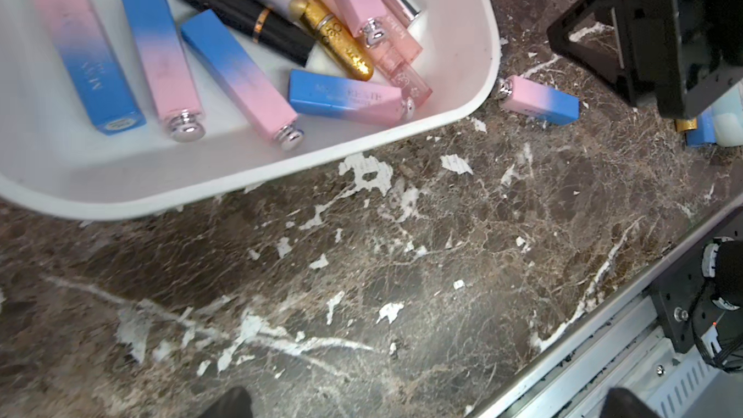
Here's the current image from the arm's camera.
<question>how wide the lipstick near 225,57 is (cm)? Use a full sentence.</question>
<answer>The real-world width of the lipstick near 225,57 is close to 2.2 cm.</answer>
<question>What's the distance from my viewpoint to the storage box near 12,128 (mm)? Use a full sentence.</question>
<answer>The storage box near 12,128 sits 155 mm from the camera.</answer>
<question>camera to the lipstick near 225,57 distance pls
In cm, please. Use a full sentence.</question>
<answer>In this image, the depth of the lipstick near 225,57 is roughly 20.1 cm.</answer>
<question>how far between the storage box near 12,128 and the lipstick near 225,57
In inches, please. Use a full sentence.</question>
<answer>The 3D distance between the storage box near 12,128 and the lipstick near 225,57 comes to 3.6 in.</answer>
